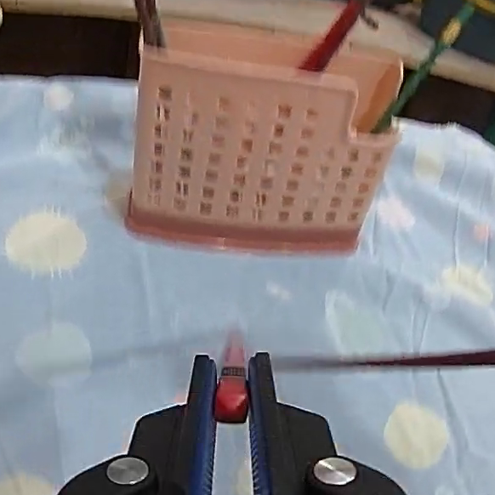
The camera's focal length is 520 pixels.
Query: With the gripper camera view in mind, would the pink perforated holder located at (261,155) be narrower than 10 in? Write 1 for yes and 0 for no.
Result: 1
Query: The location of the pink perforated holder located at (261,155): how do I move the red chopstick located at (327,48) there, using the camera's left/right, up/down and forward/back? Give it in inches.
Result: Left 1.9 in / down 3.1 in / back 0.2 in.
